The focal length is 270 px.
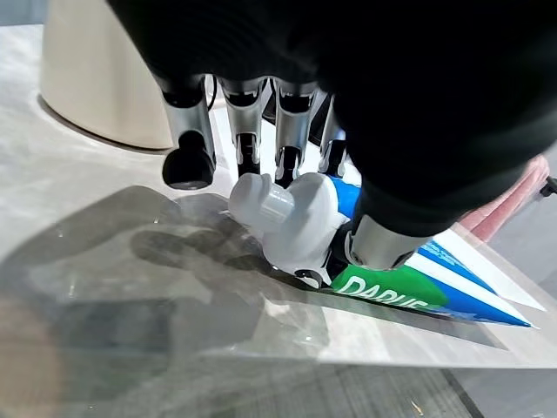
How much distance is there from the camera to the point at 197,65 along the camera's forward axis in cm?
7.5

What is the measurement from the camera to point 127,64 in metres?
0.146

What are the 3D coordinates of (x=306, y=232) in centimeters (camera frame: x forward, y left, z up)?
(11.9, -1.0, -0.4)

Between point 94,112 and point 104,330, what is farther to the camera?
point 94,112

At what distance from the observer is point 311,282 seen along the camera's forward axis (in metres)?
0.130

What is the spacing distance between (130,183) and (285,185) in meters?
0.076

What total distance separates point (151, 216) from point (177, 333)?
0.052 m

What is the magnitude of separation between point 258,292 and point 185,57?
0.095 m

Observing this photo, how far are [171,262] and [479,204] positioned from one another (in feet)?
0.353

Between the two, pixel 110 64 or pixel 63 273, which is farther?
pixel 110 64

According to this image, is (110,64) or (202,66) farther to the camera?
(110,64)

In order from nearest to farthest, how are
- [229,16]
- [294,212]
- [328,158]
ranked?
[229,16]
[294,212]
[328,158]

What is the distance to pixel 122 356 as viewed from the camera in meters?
0.082

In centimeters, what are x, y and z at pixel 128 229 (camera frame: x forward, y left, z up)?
(10.7, 6.0, -0.2)

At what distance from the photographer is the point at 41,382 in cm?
6.9

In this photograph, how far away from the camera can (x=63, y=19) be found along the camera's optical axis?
0.136 metres

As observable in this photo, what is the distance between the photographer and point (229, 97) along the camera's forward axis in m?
0.126

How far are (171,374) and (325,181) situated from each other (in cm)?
9.1

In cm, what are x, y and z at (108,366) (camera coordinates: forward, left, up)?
(7.9, 5.1, -4.1)

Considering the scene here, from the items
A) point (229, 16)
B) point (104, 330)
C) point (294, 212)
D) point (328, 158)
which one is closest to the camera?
point (229, 16)

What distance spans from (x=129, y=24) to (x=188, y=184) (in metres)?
0.054

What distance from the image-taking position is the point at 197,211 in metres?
0.150

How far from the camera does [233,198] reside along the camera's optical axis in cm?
11.6
